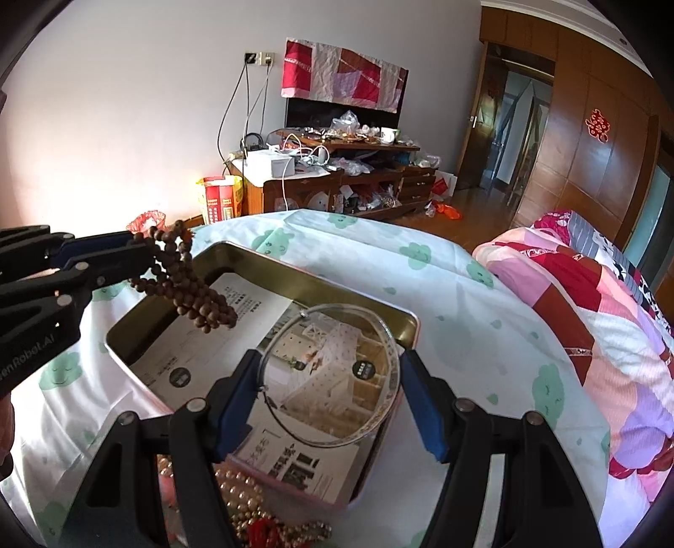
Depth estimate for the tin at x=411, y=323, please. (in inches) Approximately 7.4 in.
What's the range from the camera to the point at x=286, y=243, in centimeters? Approximately 30.6 cm.
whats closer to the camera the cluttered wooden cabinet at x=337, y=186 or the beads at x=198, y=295 The beads.
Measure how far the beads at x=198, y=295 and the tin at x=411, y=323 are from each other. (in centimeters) Approximately 15.2 cm.
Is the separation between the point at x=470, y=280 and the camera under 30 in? Yep.
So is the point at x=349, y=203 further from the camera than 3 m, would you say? Nope.
